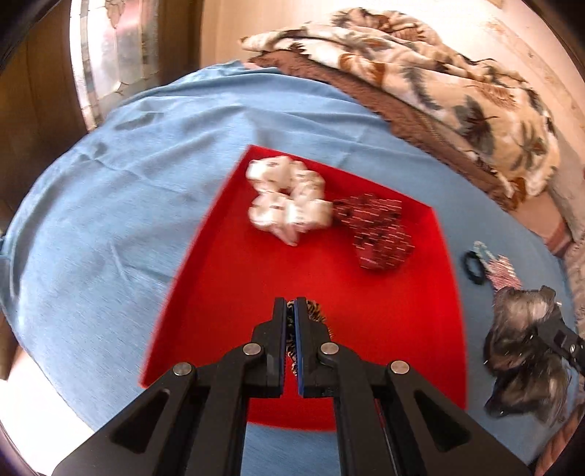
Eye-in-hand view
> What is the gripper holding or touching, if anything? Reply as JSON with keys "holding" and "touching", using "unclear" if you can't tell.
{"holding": "unclear", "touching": "a small dark patterned item at the fingertips, contact unclear"}
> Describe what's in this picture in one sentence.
A gripper is over a red tray holding a white scrunchie and a dark red patterned one, on a blue cloth-covered surface with a patterned blanket and other small items nearby.
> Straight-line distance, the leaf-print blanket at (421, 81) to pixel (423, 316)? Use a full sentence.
From the leaf-print blanket at (421, 81) to pixel (423, 316) it is 482 millimeters.
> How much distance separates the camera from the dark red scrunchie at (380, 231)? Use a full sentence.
From the viewpoint of this photo, the dark red scrunchie at (380, 231) is 194 millimeters away.
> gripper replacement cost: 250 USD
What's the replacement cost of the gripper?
The gripper replacement cost is 250 USD.
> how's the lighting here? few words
Bright, fairly even light
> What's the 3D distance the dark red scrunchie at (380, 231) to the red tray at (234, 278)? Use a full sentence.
The vector from the dark red scrunchie at (380, 231) to the red tray at (234, 278) has a length of 134 millimeters.
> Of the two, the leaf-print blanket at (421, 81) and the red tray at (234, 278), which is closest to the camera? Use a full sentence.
Comparing how far the leaf-print blanket at (421, 81) and the red tray at (234, 278) are from the camera, the nearer is the red tray.
